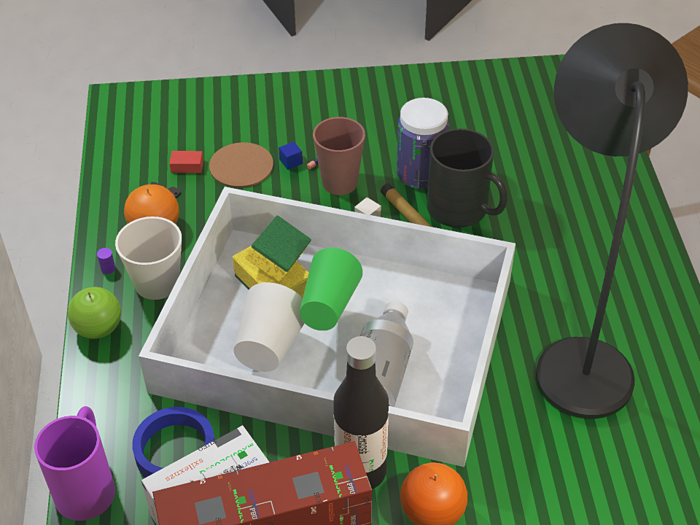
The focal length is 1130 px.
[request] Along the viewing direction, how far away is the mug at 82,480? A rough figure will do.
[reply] 1.2 metres
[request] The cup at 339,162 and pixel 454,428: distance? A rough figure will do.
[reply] 0.5 metres
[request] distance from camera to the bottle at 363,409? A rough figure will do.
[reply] 1.2 metres
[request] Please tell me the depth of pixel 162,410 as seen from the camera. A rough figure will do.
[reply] 1.4 metres
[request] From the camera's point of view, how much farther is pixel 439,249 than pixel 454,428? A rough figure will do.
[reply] 0.2 metres
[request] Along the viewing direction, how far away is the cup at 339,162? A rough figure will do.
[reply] 1.6 metres
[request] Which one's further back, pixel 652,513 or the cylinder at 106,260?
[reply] the cylinder at 106,260
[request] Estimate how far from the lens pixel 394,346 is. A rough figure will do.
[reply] 1.4 metres
